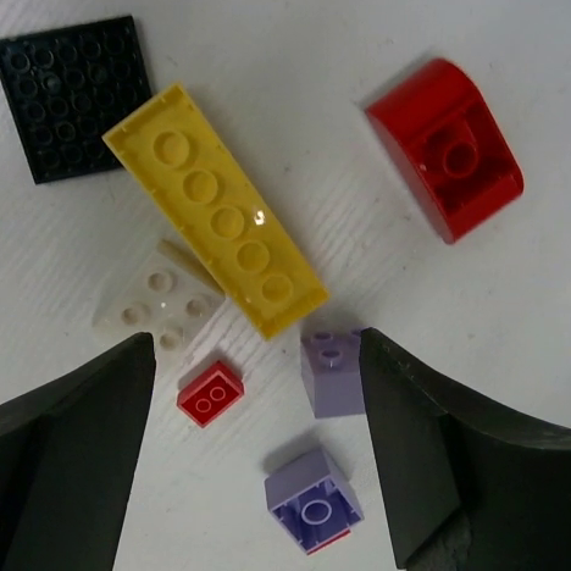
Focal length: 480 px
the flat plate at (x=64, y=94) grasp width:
4.8 cm
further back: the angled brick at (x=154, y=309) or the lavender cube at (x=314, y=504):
the lavender cube
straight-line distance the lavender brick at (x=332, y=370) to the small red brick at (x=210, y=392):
5.3 cm
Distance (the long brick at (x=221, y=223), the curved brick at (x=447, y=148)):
8.3 cm
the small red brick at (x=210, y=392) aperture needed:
1.9 cm
